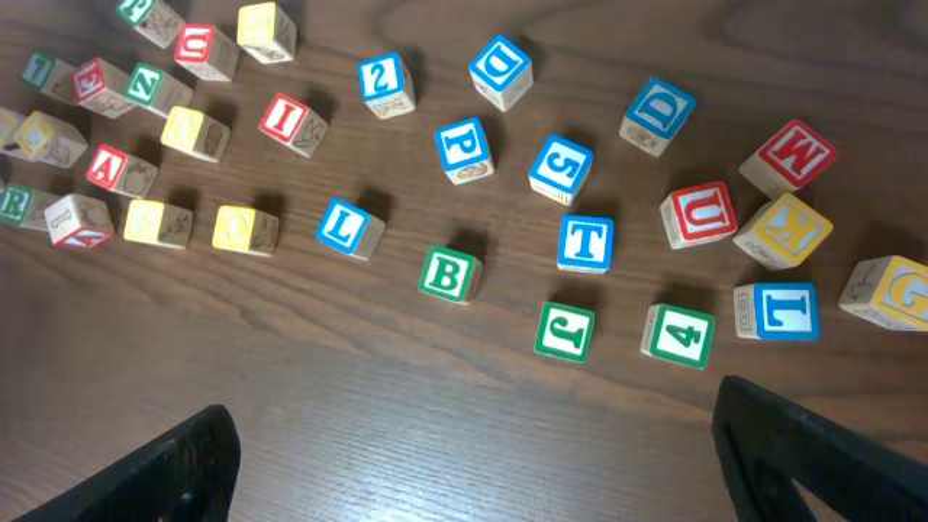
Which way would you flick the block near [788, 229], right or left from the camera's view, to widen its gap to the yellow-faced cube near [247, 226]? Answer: right
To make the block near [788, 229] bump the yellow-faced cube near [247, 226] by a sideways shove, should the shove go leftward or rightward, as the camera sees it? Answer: leftward
